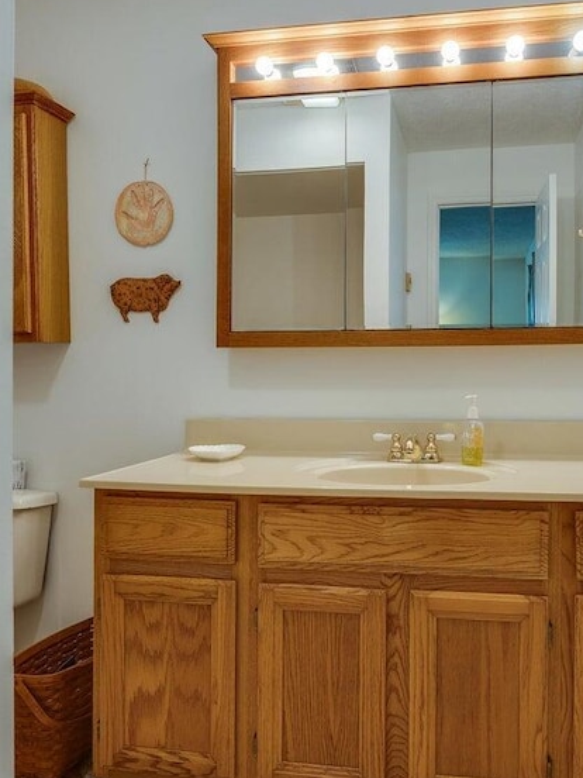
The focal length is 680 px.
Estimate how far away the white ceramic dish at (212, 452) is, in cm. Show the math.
Opposite edges: (187, 454), (244, 452)
Real size ≈ 17.2 cm
Apparent size = √((244 - 187)² + (454 - 452)²) = 57 px
Depth = focal length × real size / apparent size = 680 × 17.2 / 57 = 205.2 cm
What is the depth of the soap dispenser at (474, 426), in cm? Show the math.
Opposite edges: (472, 394), (472, 467)
Real size ≈ 21.4 cm
Apparent size = 467 - 394 = 73 px
Depth = focal length × real size / apparent size = 680 × 21.4 / 73 = 199.3 cm
